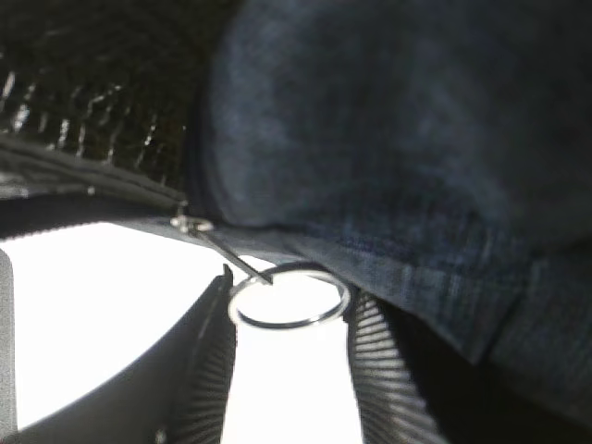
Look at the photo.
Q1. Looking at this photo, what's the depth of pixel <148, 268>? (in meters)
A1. 0.244 meters

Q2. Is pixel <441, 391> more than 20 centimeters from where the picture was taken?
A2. nope

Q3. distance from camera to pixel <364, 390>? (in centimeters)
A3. 10.1 centimeters

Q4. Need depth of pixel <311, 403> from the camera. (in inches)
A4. 6.8 inches

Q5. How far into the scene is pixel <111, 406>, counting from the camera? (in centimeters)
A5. 6.5 centimeters

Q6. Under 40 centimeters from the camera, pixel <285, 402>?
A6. yep

